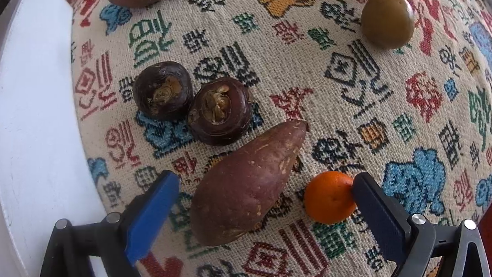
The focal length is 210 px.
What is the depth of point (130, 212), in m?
0.069
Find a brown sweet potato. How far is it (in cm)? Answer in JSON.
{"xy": [242, 186], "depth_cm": 9.8}
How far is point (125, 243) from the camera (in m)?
0.053
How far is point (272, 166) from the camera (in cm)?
10.5
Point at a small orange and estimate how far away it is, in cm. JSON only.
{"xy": [328, 200], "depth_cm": 10.9}
